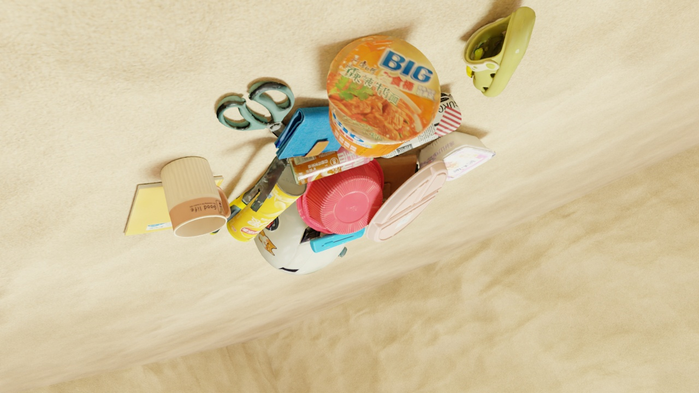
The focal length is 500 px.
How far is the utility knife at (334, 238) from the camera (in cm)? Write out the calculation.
Opposite edges: (310, 246), (365, 229)
Actual size across the line of sight ≈ 12.4 cm
Size in the image = √((365 - 310)² + (246 - 229)²) = 58 px
Depth = focal length × actual size / size in the image = 500 × 12.4 / 58 = 106.9 cm
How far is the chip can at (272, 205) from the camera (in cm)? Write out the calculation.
Opposite edges: (234, 238), (295, 179)
Actual size across the line of sight ≈ 16.8 cm
Size in the image = √((295 - 234)² + (238 - 179)²) = 85 px
Depth = focal length × actual size / size in the image = 500 × 16.8 / 85 = 98.8 cm
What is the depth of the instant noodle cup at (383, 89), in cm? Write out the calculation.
Opposite edges: (380, 35), (380, 157)
Actual size across the line of sight ≈ 16.8 cm
Size in the image = 157 - 35 = 122 px
Depth = focal length × actual size / size in the image = 500 × 16.8 / 122 = 68.9 cm
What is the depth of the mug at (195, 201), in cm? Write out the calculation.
Opposite edges: (185, 157), (204, 234)
Actual size across the line of sight ≈ 13.0 cm
Size in the image = √((204 - 185)² + (234 - 157)²) = 79 px
Depth = focal length × actual size / size in the image = 500 × 13.0 / 79 = 82.3 cm
